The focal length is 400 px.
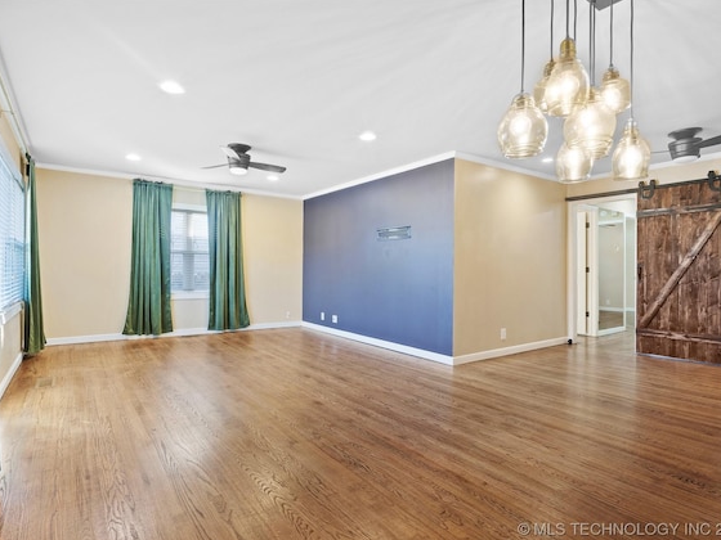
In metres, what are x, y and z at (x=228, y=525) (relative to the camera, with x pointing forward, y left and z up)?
(1.79, 0.60, -1.16)

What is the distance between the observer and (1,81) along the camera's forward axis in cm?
297

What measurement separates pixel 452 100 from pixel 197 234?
501 centimetres

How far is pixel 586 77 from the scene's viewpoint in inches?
70.9

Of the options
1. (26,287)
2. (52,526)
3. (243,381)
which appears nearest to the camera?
(52,526)

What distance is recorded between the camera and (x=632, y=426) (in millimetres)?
3072

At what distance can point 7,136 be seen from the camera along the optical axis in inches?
142

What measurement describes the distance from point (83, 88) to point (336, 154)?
2.72m

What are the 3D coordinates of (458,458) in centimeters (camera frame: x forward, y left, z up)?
(251, -60, -116)

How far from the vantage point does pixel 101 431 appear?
277cm

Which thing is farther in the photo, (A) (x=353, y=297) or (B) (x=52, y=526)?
(A) (x=353, y=297)

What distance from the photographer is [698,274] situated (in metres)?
5.31

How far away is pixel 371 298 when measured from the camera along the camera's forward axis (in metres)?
6.14

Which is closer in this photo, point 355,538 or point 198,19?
point 355,538

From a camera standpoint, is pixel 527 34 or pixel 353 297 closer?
pixel 527 34

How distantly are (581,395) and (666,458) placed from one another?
1264 millimetres

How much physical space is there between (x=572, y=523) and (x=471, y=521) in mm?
454

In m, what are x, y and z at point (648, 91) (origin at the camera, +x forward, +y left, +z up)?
(3.35, -2.30, 1.43)

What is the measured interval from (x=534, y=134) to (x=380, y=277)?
4.14 m

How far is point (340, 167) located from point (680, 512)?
4892mm

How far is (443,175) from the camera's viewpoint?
5043mm

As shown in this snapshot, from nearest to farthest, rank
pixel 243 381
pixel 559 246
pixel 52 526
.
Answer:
pixel 52 526, pixel 243 381, pixel 559 246

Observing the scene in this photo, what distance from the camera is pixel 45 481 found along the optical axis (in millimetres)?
2107
